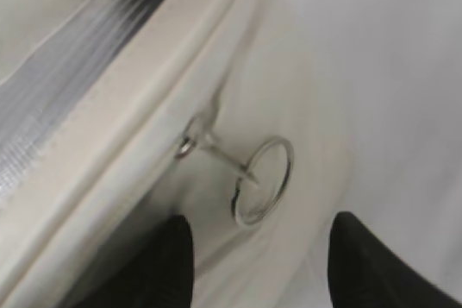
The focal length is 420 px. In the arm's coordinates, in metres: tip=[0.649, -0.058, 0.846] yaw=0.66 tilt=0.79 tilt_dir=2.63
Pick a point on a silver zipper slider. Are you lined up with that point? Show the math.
Silver zipper slider: at (187, 147)
Going straight down, the gripper lands at: (327, 263)
Gap right in the picture: about -0.008 m
Gap up in the picture: about 0.023 m
Picture right, in the arm's axes = (cos(yaw), sin(yaw)) = (cos(0.66), sin(0.66)) = (0.790, 0.613)
Picture up, in the arm's axes = (-sin(yaw), cos(yaw)) = (-0.613, 0.790)
Move = gap right * picture right + gap up * picture up = -0.008 * (0.790, 0.613) + 0.023 * (-0.613, 0.790) = (-0.020, 0.013) m
Goal = tip + move = (0.649, -0.058) + (-0.020, 0.013) = (0.629, -0.045) m
Distance to move = sqrt((-0.020)^2 + 0.013^2) = 0.024 m
Lined up (within 0.02 m)? 0.024 >= 0.02, so no
